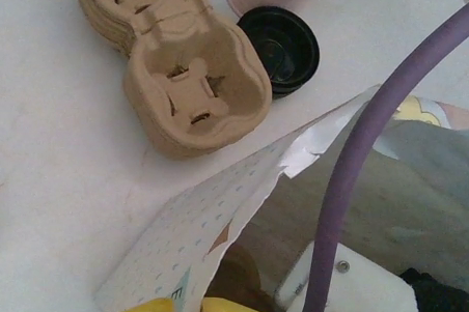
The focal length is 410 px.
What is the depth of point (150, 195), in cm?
36.8
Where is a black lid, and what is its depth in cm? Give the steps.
Position in the image: (285, 44)
Opposite edges: (264, 6), (302, 84)
Span in pixels = √((302 − 264)² + (84 − 6)²) = 87 px
True span ≈ 8.7 cm
Distance = focal length × true span ÷ span in pixels = 410 × 8.7 ÷ 87 = 41.0 cm
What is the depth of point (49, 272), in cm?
32.9
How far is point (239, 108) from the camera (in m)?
0.35
